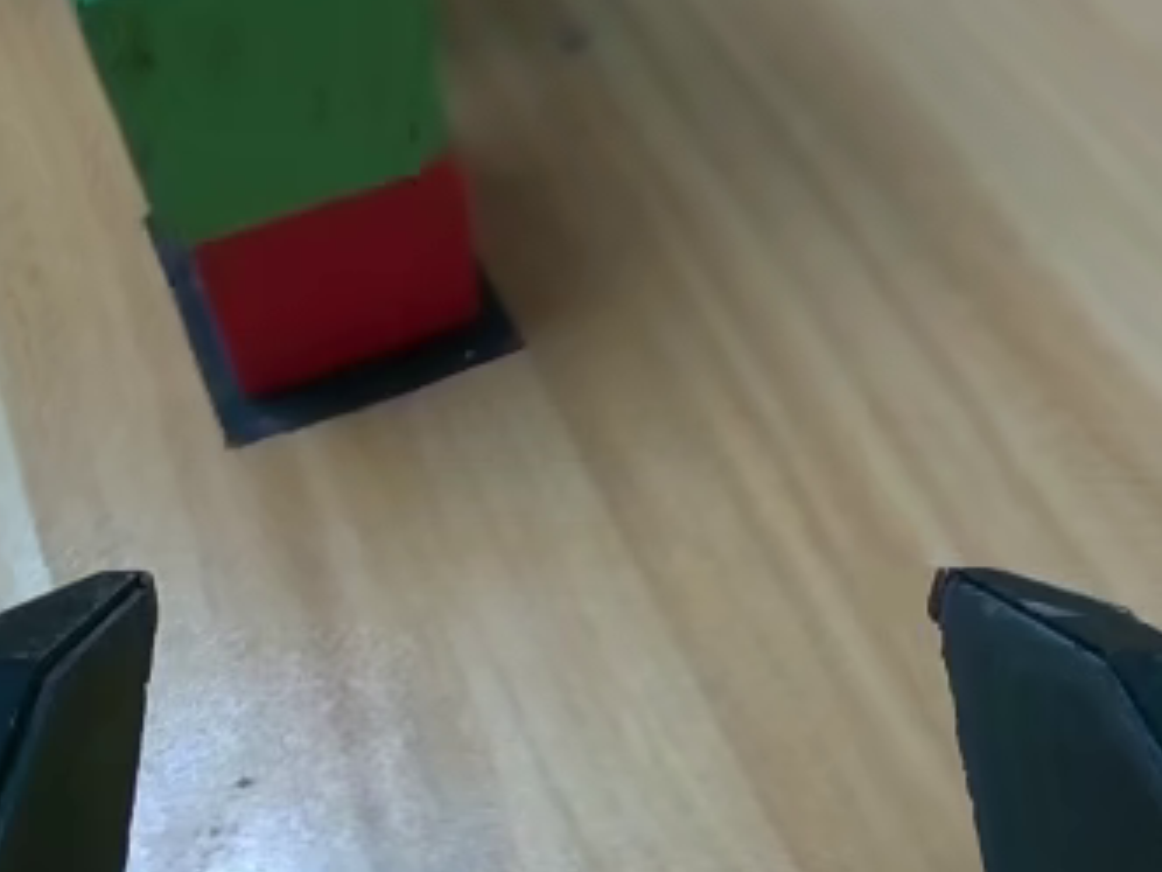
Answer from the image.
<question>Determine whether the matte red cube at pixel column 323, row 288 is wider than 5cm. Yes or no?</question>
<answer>no</answer>
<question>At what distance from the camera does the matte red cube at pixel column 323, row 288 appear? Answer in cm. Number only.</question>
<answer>19.2</answer>
